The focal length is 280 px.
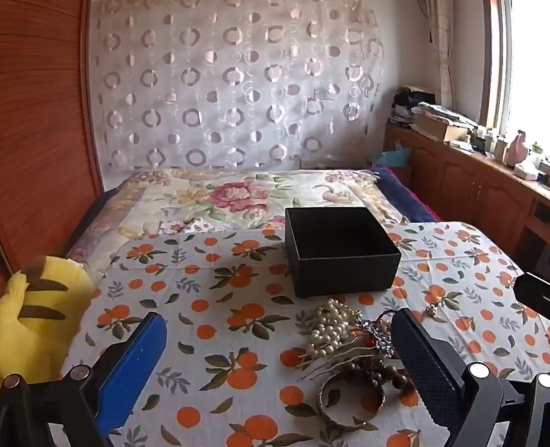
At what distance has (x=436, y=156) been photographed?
1631mm

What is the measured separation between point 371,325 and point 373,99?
7.382ft

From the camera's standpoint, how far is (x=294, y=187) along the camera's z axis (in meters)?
1.34

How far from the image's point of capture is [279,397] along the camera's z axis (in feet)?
0.69

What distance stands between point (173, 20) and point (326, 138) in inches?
61.01

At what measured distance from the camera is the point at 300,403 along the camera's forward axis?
20.6 cm

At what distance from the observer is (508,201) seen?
106.9cm

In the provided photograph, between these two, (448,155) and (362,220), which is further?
(448,155)

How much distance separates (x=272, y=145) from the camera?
2172 millimetres

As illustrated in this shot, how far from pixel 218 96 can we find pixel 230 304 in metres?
1.95

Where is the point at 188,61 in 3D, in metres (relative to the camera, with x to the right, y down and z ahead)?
(-0.640, -1.204, 1.743)

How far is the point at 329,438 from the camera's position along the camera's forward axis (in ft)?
0.57

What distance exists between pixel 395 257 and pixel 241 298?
18.9cm

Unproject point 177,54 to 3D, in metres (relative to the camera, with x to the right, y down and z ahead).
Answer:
(-0.721, -1.253, 1.704)

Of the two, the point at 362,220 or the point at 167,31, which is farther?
the point at 167,31

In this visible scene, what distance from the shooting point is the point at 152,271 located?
0.36 m

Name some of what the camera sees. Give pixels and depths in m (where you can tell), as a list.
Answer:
- wooden wardrobe (7, 107)
- yellow plush toy (30, 325)
- floral cover (243, 194): 1.259 m
- open black box (341, 252)
- metal bangle (350, 402)

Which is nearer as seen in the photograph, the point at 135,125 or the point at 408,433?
the point at 408,433
